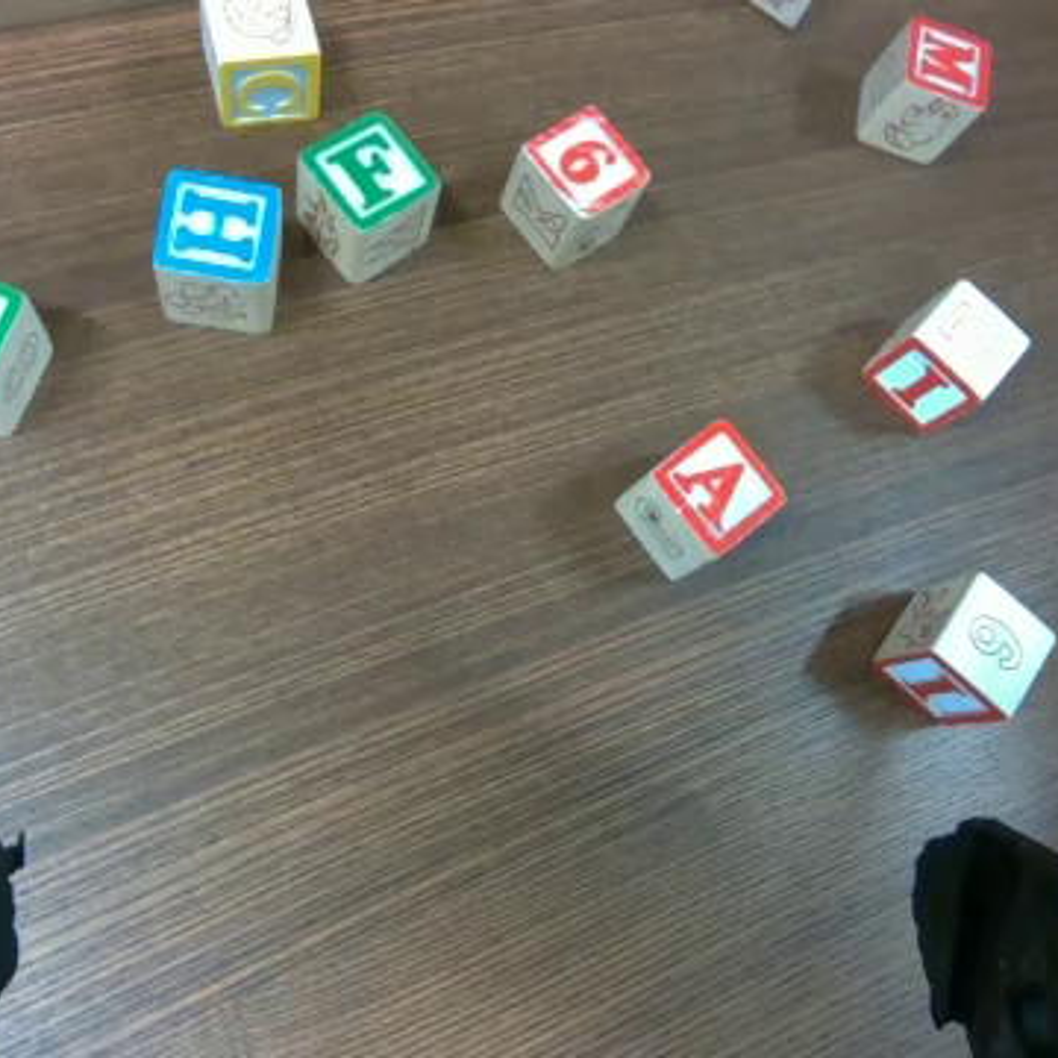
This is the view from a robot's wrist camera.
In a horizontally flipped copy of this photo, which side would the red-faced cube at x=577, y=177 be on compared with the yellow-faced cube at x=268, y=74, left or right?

Left.

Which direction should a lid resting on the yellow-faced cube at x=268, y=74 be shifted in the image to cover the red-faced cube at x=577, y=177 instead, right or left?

Right.

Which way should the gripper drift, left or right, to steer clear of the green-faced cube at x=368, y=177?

Right.

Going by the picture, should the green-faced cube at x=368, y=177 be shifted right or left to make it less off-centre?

Right.

